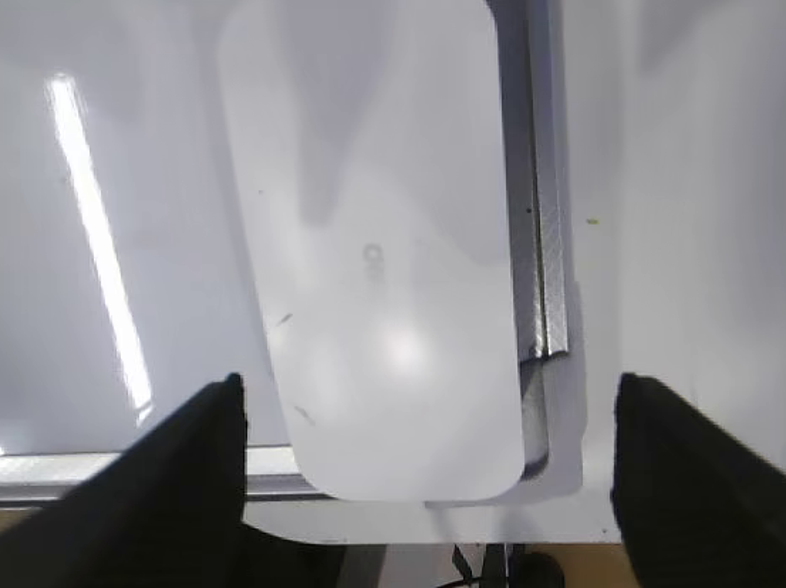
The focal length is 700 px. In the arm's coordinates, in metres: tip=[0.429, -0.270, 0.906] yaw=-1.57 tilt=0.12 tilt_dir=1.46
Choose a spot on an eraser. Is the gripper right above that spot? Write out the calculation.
Eraser: pixel (373, 235)
Where the gripper would land: (445, 314)
Gap right in the image ≈ -0.016 m
Gap up in the image ≈ 0.018 m
Image right, in the arm's axes = (cos(yaw), sin(yaw)) = (cos(-1.57), sin(-1.57)) = (0.001, -1.000)
Image up, in the arm's axes = (-sin(yaw), cos(yaw)) = (1.000, 0.001)
Move = gap right × image right + gap up × image up = -0.016 × (0.001, -1.000) + 0.018 × (1.000, 0.001) = (0.018, 0.016) m
Goal = tip + move = (0.429, -0.270) + (0.018, 0.016) = (0.447, -0.254) m
Distance to move = √(0.018² + 0.016²) = 0.024 m
Lined up (within 0.02 m)? 0.024 ≥ 0.02, so no
